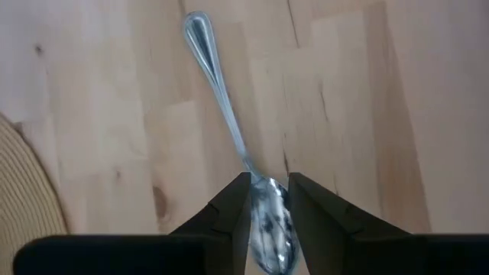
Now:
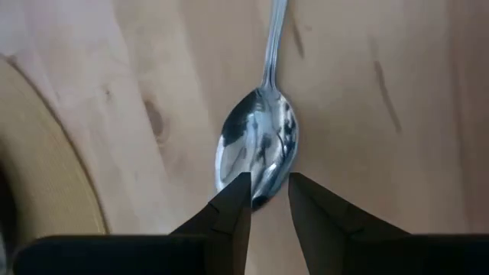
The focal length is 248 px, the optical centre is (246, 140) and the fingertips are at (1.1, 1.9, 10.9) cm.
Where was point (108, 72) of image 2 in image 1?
[121, 157]
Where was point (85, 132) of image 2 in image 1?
[82, 204]
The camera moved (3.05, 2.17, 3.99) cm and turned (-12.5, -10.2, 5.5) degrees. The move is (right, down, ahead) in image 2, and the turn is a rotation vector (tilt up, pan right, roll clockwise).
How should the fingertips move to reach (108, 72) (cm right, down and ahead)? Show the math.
Match in image 1: (121, 157)
Lens distortion: small
With the camera's turn undone = (121, 157) rotated by (12.5, 10.2, -5.5) degrees = (171, 112)
Parallax in x = 171 - 108 = 63 px
Pixels from centre = 171 - 246 = -75 px
Depth = (focal length · move right - pixels from centre · move ahead) / parallax = (248 · 3.05 - (-75) · 3.99) / 63 = (756.4 - (-299.25)) / 63 = 1055.65 / 63 = 16.8 cm
Right of the camera = (x - centre x) · depth / focal length = (108 - 246) · 16.8 / 248 = -9.3 cm
Down from the camera = (y - centre y) · depth / focal length = (72 - 140) · 16.8 / 248 = -4.6 cm
From the fingertips = (right, down, depth) - fingertips = (-9.3, -4.6, 16.8) - (1.1, 1.9, 10.9) = (-10.4, -6.5, 5.9) cm
If I closed now, would that point be between the fingertips? no
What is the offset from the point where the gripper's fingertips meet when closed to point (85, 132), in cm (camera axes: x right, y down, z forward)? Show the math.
Match in image 1: (82, 204)
Lens distortion: small
With the camera's turn undone = (82, 204) rotated by (12.5, 10.2, -5.5) degrees = (147, 157)
Parallax in x = 147 - 85 = 62 px
Pixels from centre = 147 - 246 = -99 px
Depth = (focal length · move right - pixels from centre · move ahead) / parallax = (248 · 3.05 - (-99) · 3.99) / 62 = (756.4 - (-395.01)) / 62 = 1151.41 / 62 = 18.6 cm
Right of the camera = (x - centre x) · depth / focal length = (85 - 246) · 18.6 / 248 = -12.1 cm
Down from the camera = (y - centre y) · depth / focal length = (132 - 140) · 18.6 / 248 = -0.6 cm
From the fingertips = (right, down, depth) - fingertips = (-12.1, -0.6, 18.6) - (1.1, 1.9, 10.9) = (-13.2, -2.5, 7.7) cm
If I closed now, would that point be between the fingertips? no
